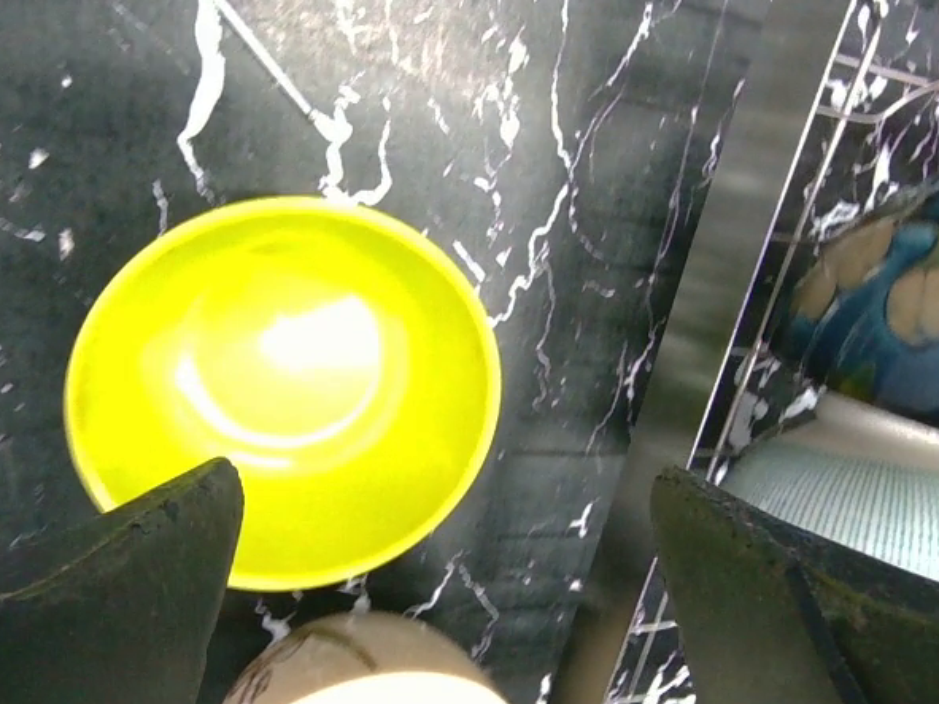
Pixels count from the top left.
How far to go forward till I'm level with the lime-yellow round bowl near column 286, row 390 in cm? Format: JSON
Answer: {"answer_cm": 6}
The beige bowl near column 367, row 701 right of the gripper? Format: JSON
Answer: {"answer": false}
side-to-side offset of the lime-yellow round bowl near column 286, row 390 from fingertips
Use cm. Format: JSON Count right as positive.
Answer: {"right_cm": -5}
